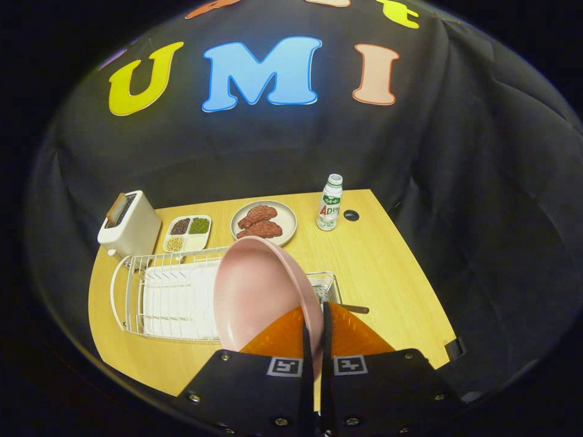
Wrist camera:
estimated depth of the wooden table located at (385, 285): 447 mm
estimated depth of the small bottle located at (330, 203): 514 mm
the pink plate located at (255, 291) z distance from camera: 211 mm
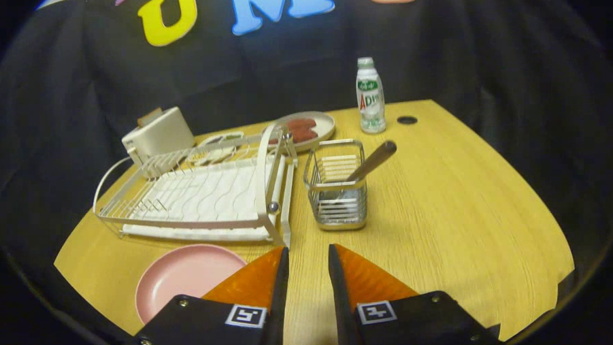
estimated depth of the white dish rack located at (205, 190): 447 mm
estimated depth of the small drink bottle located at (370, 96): 449 mm
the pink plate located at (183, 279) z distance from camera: 248 mm
